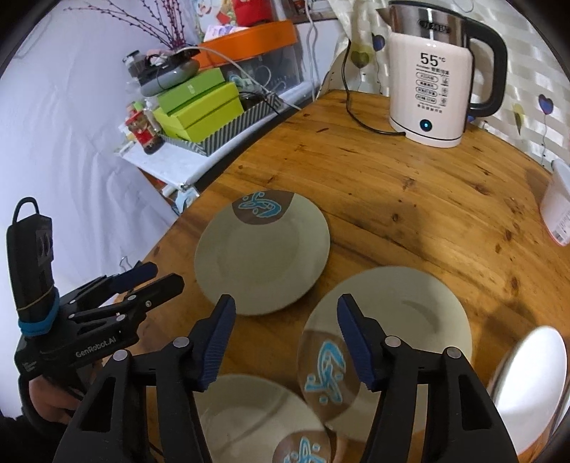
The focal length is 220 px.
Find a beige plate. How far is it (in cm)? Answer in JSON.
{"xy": [264, 251], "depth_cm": 23.2}
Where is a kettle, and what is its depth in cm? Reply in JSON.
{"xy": [432, 116], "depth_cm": 23.1}
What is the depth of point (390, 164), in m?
0.267
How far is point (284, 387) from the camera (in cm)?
15.0
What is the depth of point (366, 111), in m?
0.362
